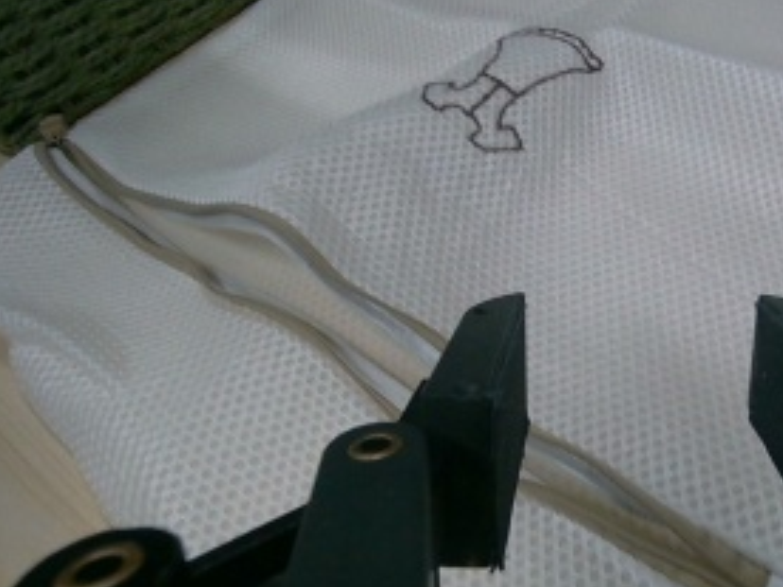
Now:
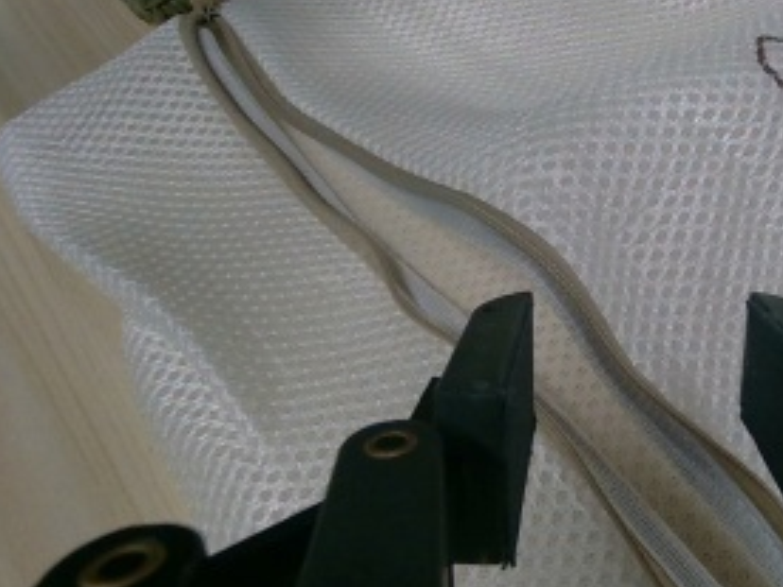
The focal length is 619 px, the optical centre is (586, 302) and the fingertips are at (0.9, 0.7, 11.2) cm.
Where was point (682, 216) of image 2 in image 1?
[376, 194]
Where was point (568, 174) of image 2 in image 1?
[294, 179]
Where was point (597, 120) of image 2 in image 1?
[313, 147]
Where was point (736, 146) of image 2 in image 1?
[409, 148]
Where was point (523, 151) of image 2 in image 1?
[267, 172]
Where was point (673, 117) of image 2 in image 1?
[364, 138]
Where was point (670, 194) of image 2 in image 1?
[367, 182]
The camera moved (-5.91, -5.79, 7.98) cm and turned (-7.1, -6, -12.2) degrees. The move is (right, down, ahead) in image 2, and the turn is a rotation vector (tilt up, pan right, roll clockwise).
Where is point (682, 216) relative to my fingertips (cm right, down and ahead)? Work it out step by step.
Same point in image 1: (376, 194)
Lens distortion: small
Without the rotation = (376, 194) rotated by (7.1, 6, 12.2) degrees = (475, 82)
Disparity in x = 475 − 682 = -207 px
Pixels from centre = 475 − 586 = -111 px
Depth = (focal length × move right − pixels from centre × move ahead) / disparity = (619 × (-5.91) − (-111) × 7.98) / (-207) = (-3658.29 − (-885.78)) / (-207) = -2772.51 / (-207) = 13.4 cm
Right of the camera = (x − centre x) × depth / focal length = (682 − 586) × 13.4 / 619 = 2.1 cm
Down from the camera = (y − centre y) × depth / focal length = (216 − 302) × 13.4 / 619 = -1.9 cm
From the fingertips = (right, down, depth) − fingertips = (2.1, -1.9, 13.4) − (0.9, 0.7, 11.2) = (1.2, -2.6, 2.2) cm
Would the fingertips close on that exact spot? no
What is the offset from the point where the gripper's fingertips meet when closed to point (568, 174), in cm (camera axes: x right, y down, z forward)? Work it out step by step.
Same point in image 1: (294, 179)
Lens distortion: small
Without the rotation = (294, 179) rotated by (7.1, 6, 12.2) degrees = (400, 51)
Disparity in x = 400 − 568 = -168 px
Pixels from centre = 400 − 586 = -186 px
Depth = (focal length × move right − pixels from centre × move ahead) / disparity = (619 × (-5.91) − (-186) × 7.98) / (-168) = (-3658.29 − (-1484.28)) / (-168) = -2174.01 / (-168) = 12.9 cm
Right of the camera = (x − centre x) × depth / focal length = (568 − 586) × 12.9 / 619 = -0.4 cm
Down from the camera = (y − centre y) × depth / focal length = (174 − 302) × 12.9 / 619 = -2.7 cm
From the fingertips = (right, down, depth) − fingertips = (-0.4, -2.7, 12.9) − (0.9, 0.7, 11.2) = (-1.3, -3.4, 1.7) cm
Would the fingertips close on that exact spot? no
